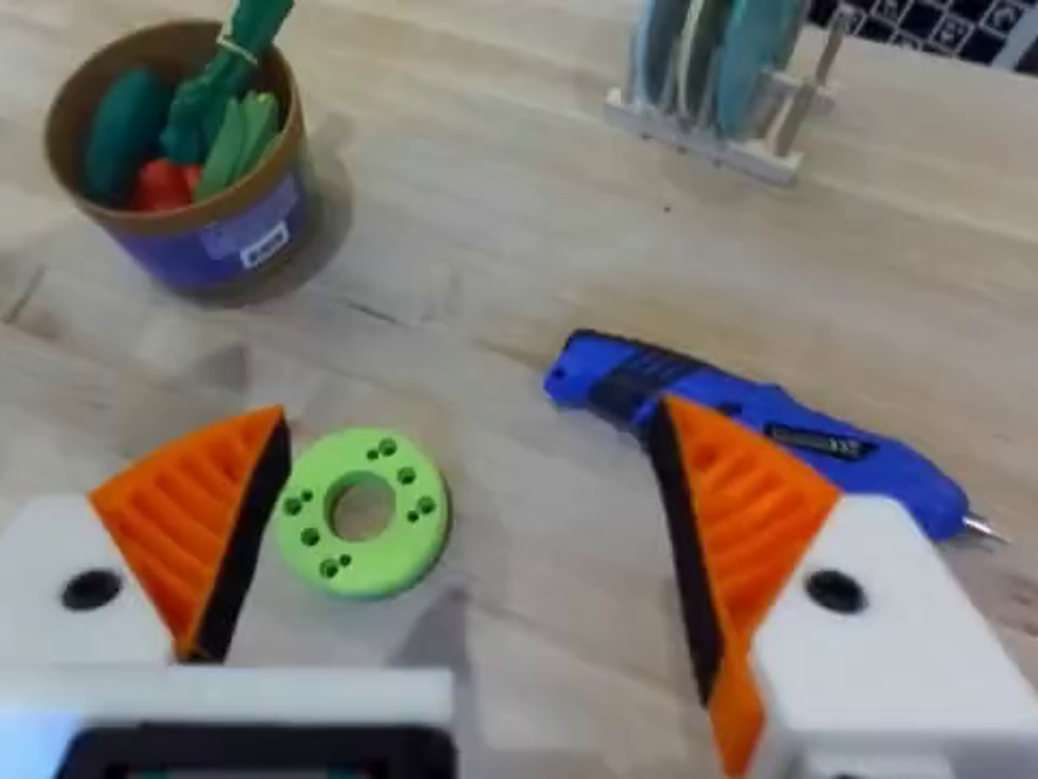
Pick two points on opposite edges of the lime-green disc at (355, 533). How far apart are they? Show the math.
Real size ≈ 8.7 cm
Endpoints: (330, 591), (400, 435)
Apparent size = √((400 - 330)² + (591 - 435)²) = 171 px
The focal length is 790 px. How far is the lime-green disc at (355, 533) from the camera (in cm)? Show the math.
Distance from the camera = focal length · real size / apparent size = 790 · 8.7 / 171 = 40.2 cm
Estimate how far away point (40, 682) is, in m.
0.124
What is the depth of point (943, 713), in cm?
12.2
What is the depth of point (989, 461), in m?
0.409
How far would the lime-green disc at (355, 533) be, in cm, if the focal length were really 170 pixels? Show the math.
Distance from the camera = focal length · real size / apparent size = 170 · 8.7 / 171 = 8.6 cm
